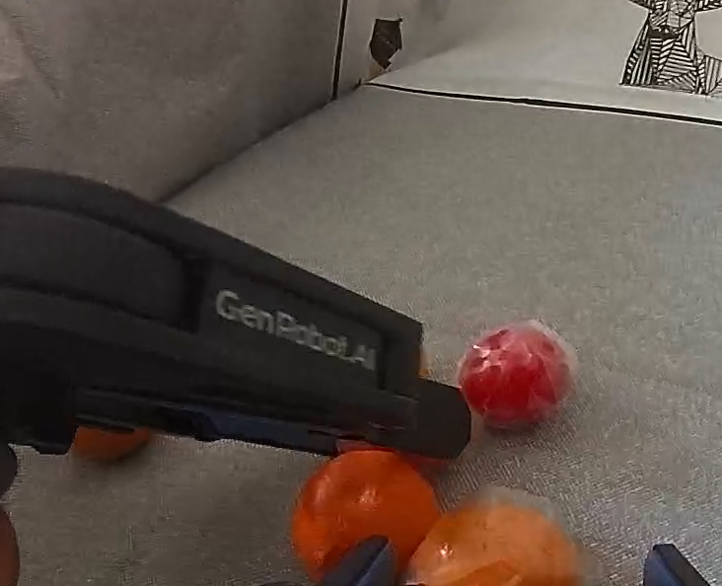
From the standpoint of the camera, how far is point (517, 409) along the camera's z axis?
20.8 centimetres

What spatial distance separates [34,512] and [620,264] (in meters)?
0.236

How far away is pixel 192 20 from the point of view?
338 mm

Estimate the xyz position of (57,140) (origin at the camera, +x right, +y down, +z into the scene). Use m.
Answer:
(-0.132, -0.067, 0.296)

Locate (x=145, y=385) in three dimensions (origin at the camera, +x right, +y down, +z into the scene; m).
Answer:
(-0.030, 0.012, 0.098)

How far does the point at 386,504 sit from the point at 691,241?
0.184 meters

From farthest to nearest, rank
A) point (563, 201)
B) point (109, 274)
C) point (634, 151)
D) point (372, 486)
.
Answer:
point (634, 151)
point (563, 201)
point (372, 486)
point (109, 274)

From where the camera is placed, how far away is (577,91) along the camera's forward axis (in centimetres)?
42.5

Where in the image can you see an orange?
[495, 581]

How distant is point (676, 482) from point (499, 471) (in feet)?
0.168

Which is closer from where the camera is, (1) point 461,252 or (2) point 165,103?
(1) point 461,252

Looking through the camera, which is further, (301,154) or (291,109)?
(291,109)

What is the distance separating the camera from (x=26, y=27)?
28.0cm

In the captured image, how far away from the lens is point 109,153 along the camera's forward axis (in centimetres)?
32.3

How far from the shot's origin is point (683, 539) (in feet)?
0.566

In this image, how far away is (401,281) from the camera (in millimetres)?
295

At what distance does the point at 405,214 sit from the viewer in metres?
0.337

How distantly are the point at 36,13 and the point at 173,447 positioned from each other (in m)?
0.193
